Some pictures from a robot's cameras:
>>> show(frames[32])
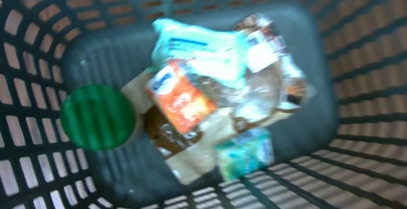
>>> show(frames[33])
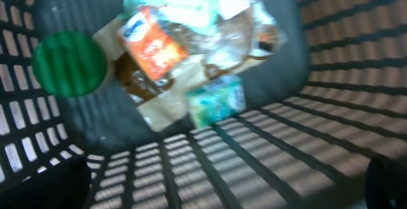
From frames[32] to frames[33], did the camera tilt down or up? down
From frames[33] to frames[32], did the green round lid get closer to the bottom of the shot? yes
